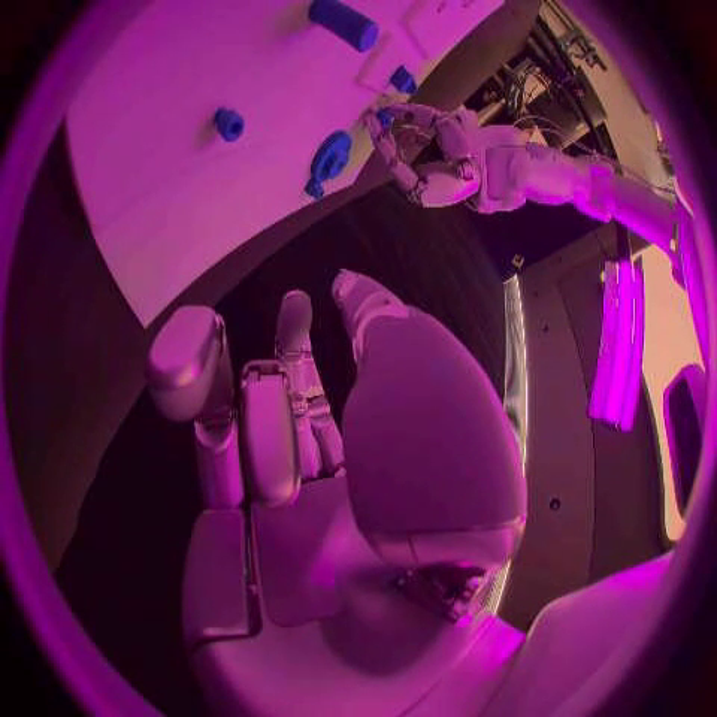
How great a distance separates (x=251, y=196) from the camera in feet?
0.520

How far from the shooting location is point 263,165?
5.45 inches

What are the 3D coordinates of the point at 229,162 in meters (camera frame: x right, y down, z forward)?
(-0.092, -0.116, 0.105)

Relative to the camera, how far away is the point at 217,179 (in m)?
0.108

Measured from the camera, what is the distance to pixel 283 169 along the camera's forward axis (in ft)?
0.543

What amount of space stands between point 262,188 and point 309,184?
3.32 inches

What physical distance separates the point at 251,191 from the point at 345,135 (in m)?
0.125

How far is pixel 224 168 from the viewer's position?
0.347ft

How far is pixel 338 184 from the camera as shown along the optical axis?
0.308 meters

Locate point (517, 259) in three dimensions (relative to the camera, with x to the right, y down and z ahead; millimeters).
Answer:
(2233, -1081, 2089)

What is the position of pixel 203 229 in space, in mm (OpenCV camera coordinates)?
(-130, -89, 132)

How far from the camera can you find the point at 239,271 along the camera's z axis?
0.862 feet

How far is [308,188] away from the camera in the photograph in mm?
229

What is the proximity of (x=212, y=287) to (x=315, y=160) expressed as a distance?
0.605 feet

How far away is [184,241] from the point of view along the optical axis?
0.119 m
